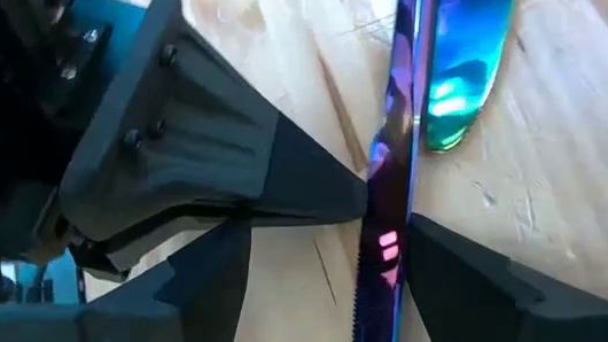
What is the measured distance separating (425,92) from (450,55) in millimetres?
11

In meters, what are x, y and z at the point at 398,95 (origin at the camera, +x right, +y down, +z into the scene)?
(0.026, -0.021, 0.104)

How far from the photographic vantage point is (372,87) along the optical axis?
0.12 meters

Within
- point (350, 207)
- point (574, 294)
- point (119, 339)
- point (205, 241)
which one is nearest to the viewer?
point (119, 339)

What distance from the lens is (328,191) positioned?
0.332 ft

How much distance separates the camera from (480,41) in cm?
9.6

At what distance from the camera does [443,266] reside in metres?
0.08

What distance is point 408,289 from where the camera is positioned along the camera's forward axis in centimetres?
10.6

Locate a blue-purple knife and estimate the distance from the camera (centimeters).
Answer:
(397, 131), 10.4 centimeters

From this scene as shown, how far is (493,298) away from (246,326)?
0.10 m

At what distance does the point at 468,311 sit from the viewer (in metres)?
0.07

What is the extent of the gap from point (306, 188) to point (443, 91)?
4.5 cm

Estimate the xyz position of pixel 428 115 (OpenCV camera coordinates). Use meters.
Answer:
(0.034, -0.015, 0.102)

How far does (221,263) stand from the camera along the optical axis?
0.07 meters

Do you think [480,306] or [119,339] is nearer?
[119,339]

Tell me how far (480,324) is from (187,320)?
5.3 cm

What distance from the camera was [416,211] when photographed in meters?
0.11

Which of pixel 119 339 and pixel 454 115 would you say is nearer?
pixel 119 339
